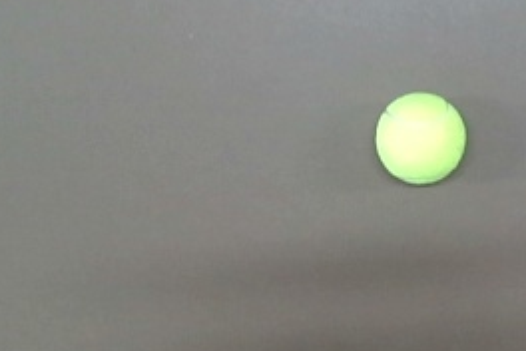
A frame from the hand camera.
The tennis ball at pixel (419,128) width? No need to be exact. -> Approximately 6cm.
